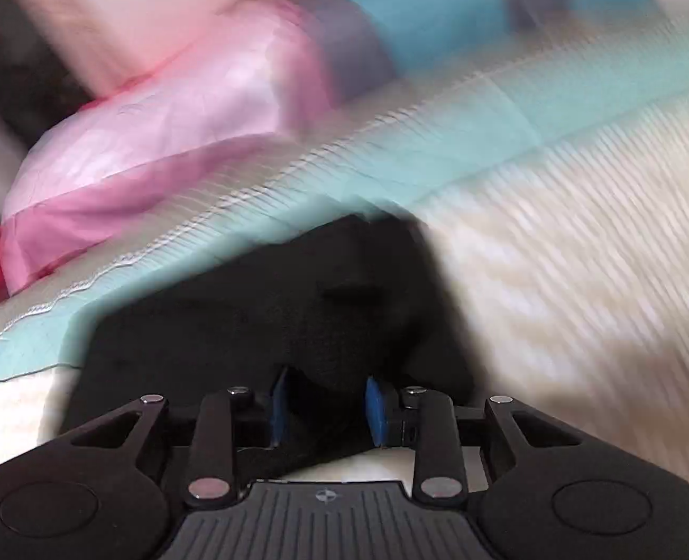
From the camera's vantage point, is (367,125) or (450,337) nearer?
(450,337)

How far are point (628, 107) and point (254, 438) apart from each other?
0.294 meters

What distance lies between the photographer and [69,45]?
3.265 ft

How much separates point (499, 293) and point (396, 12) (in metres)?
0.633

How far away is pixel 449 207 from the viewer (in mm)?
230

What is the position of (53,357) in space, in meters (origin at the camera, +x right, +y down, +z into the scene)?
(-0.316, 0.087, 0.340)

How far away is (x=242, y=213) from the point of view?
320 millimetres

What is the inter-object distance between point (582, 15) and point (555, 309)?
2.561ft

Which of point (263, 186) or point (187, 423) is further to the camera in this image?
point (263, 186)

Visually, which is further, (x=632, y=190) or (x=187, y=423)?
(x=632, y=190)

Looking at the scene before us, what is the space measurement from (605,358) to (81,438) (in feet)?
0.615

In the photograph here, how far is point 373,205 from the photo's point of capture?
0.835 ft

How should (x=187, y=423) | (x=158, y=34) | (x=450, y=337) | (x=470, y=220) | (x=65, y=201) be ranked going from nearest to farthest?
1. (x=187, y=423)
2. (x=450, y=337)
3. (x=470, y=220)
4. (x=65, y=201)
5. (x=158, y=34)

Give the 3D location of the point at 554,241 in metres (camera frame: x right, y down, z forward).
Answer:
(0.111, -0.020, 0.187)

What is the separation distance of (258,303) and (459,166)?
0.151 metres

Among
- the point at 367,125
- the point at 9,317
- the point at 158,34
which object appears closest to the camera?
the point at 367,125

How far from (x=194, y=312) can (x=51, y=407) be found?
0.770 ft

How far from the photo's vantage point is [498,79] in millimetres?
270

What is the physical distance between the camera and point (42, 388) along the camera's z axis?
323 mm

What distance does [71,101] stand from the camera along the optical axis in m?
1.343

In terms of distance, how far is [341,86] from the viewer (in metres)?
0.675

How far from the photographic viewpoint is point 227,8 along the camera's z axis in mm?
829

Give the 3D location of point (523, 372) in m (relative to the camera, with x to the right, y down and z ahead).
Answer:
(0.080, 0.041, 0.161)
